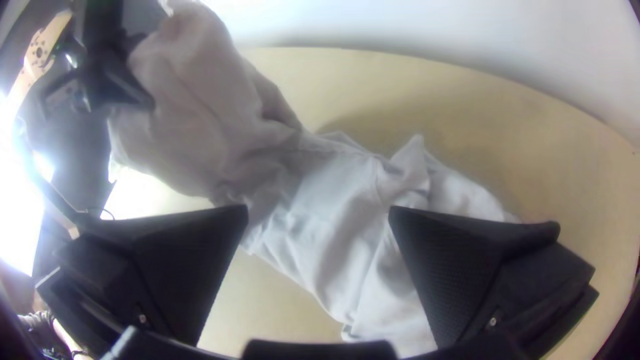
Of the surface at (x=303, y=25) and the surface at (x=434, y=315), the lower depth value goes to the surface at (x=434, y=315).
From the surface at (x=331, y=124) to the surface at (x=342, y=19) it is 44.7 centimetres.
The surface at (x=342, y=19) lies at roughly 59.4 centimetres from the camera.
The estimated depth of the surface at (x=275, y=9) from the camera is 69.1 centimetres.
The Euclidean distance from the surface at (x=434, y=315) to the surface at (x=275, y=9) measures 87.5 centimetres.
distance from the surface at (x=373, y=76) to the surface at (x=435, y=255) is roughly 33.0 centimetres
